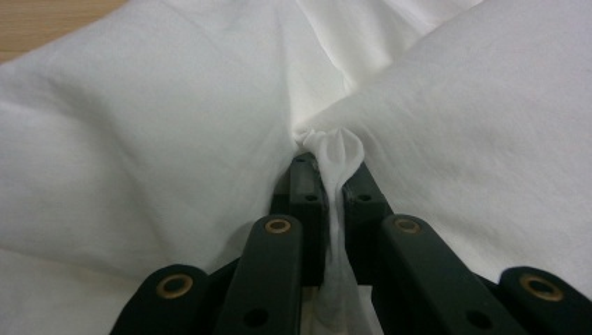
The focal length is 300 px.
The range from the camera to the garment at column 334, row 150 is 104 mm.
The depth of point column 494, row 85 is 158 mm.
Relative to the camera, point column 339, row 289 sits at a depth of 82 mm.
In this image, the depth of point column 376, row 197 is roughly 79 mm.
